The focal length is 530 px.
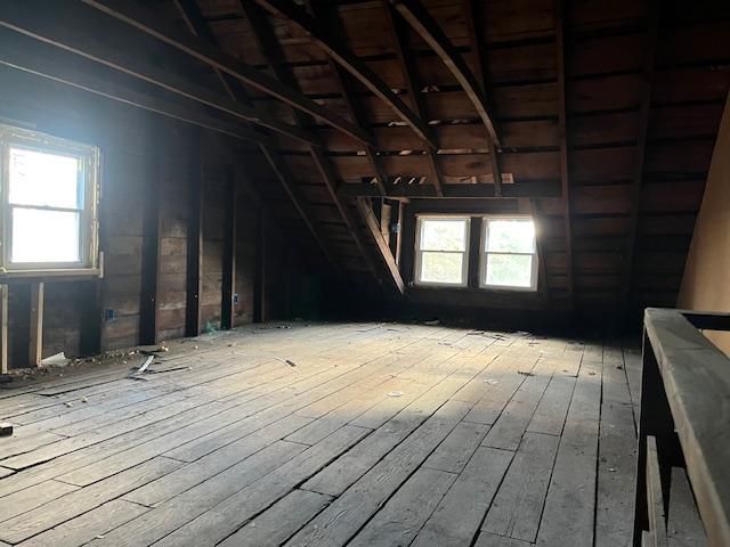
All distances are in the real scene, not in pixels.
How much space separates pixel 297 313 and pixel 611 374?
4.09 m

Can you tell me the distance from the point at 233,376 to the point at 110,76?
2.45m

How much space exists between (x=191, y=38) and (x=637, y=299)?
515 centimetres

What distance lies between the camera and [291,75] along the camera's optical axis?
14.4 ft

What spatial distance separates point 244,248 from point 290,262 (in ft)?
2.99

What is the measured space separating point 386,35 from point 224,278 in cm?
316

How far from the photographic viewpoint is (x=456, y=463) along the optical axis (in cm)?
232

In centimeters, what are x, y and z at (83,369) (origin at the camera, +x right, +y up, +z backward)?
(-203, -70, -381)

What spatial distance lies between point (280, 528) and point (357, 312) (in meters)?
5.75

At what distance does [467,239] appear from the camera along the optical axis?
270 inches

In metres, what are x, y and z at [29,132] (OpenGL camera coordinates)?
(-2.34, 0.98, -3.67)

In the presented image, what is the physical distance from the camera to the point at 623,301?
19.1 ft

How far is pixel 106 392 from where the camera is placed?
10.6 ft

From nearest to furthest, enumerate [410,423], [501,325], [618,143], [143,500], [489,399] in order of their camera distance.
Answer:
1. [143,500]
2. [410,423]
3. [489,399]
4. [618,143]
5. [501,325]

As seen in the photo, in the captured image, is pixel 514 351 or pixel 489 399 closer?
pixel 489 399

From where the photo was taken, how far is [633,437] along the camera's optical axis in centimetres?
269

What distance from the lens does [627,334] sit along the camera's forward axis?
6.14 metres

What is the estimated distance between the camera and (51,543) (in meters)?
1.61

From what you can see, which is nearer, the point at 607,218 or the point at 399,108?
the point at 399,108

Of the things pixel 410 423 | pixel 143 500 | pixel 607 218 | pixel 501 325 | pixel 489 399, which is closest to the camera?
pixel 143 500

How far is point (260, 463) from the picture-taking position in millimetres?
2256

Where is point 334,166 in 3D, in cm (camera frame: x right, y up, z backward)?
(-30, 106, -526)

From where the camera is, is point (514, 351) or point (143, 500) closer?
point (143, 500)
